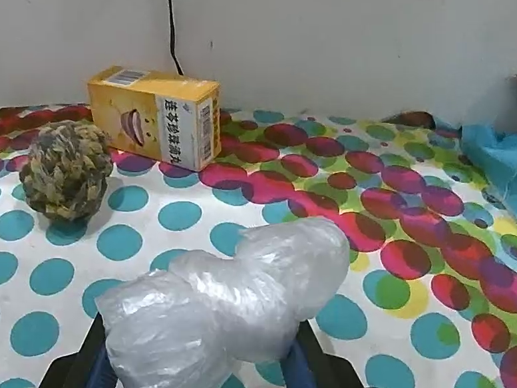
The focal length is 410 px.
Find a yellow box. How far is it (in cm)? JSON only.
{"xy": [166, 118], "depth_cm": 24.3}
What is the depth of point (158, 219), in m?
0.225
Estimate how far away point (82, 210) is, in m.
0.212
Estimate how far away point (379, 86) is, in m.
0.295
